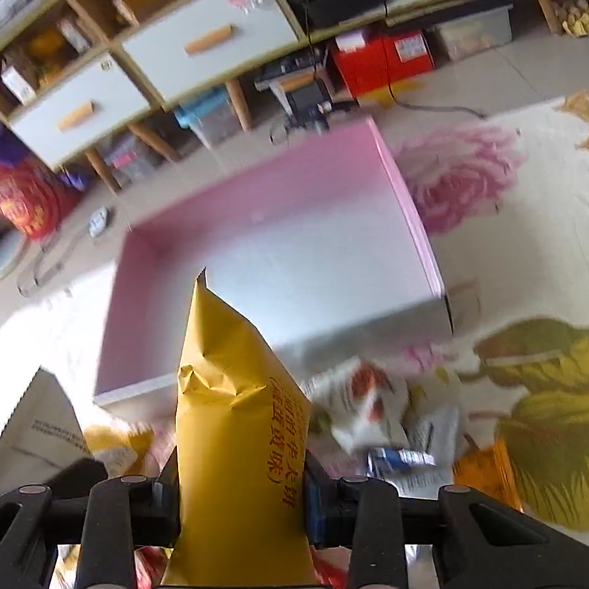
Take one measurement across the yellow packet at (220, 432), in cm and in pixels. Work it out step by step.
True span: about 3.3 cm
Endpoints: (175, 429), (305, 438)
Span in the image = sqrt((305 - 175)^2 + (438 - 429)^2) = 130 px
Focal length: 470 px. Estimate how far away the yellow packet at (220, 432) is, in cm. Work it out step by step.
Distance = focal length * true span / span in the image = 470 * 3.3 / 130 = 11.9 cm
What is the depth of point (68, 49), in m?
1.023
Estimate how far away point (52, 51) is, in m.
1.016
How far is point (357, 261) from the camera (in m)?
0.335
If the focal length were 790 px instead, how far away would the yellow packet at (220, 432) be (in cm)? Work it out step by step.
Distance = focal length * true span / span in the image = 790 * 3.3 / 130 = 20.1 cm
